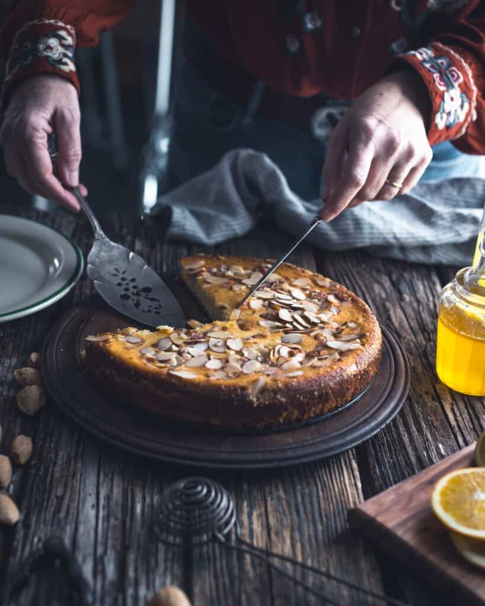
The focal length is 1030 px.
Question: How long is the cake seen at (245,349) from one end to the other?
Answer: It comes to about 22.5cm.

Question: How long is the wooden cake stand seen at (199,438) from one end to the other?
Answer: It comes to about 25.5cm.

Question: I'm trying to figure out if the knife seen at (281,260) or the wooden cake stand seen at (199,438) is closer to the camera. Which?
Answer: The wooden cake stand.

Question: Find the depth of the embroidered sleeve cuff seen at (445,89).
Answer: I'd say 90.1cm.

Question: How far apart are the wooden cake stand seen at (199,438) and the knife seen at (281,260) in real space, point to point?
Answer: Estimated: 20.9cm.

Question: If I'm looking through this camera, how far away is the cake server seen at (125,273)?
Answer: It's about 90.5cm away.

